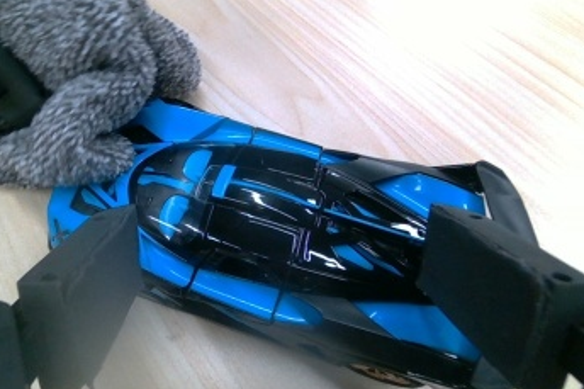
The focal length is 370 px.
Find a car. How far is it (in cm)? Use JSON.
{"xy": [284, 230], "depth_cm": 10.0}
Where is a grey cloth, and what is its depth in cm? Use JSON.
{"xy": [109, 55], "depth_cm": 10.6}
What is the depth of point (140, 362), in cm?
11.5
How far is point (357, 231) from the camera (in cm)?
10.2
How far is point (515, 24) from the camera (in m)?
0.20
